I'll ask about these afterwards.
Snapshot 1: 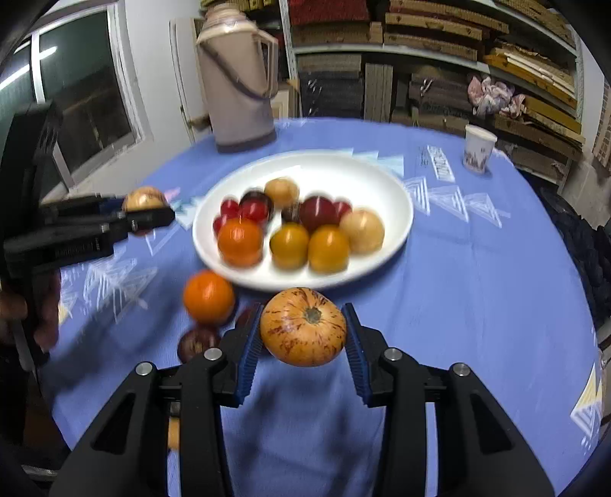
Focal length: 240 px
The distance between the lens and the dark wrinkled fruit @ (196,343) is 0.164 meters.
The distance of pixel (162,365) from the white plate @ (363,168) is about 0.343 meters.
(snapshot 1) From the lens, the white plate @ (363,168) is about 0.315 meters away.
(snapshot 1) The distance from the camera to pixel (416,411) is 0.047 meters.
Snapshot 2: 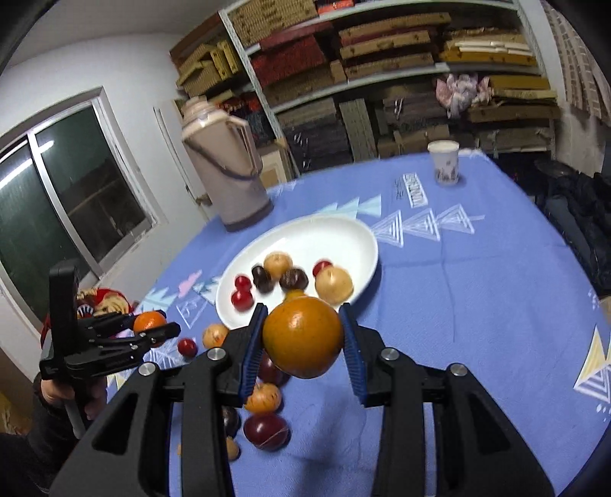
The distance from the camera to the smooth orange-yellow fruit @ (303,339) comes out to 0.092 meters.
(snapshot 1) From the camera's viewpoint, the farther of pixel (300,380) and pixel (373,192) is pixel (373,192).
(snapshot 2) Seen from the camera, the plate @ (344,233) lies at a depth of 0.388 meters.
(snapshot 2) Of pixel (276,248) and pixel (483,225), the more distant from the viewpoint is pixel (276,248).
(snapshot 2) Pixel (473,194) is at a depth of 0.362 meters.
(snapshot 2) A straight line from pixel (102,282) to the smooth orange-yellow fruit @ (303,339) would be 1.467 meters long.
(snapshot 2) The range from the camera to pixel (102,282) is 0.984 meters.
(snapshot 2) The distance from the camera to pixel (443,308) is 0.227 meters.
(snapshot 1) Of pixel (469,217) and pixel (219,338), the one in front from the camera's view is pixel (219,338).
